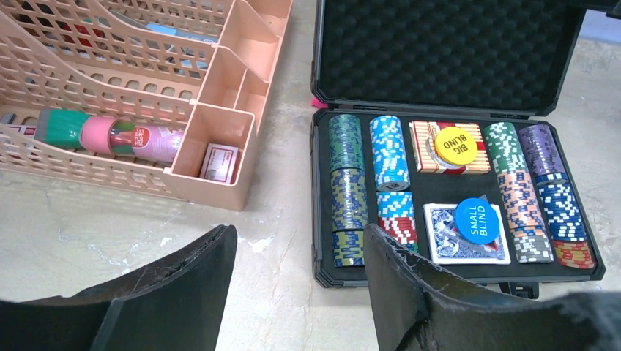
From the camera's viewpoint, the farther of the spot at (411, 314) and the blue-white card deck near (447, 241) is the blue-white card deck near (447, 241).
From the camera's viewpoint, the farther of the pink-green tube near (110, 135) and the spot at (203, 23) is the spot at (203, 23).
Judging by eye, the small card box near (218, 163) is 37.8 centimetres from the camera.
In this image, the depth of the spot at (325, 107) is roughly 42.0 centimetres.
The spot at (132, 64) is at a depth of 41.1 centimetres.
Along the camera's viewing axis, the spot at (120, 59) is 41.1 centimetres out.
Seen from the camera, the spot at (272, 54) lies at a depth of 43.5 centimetres.
Relative to the camera, the spot at (418, 125) sits at a depth of 38.5 centimetres.
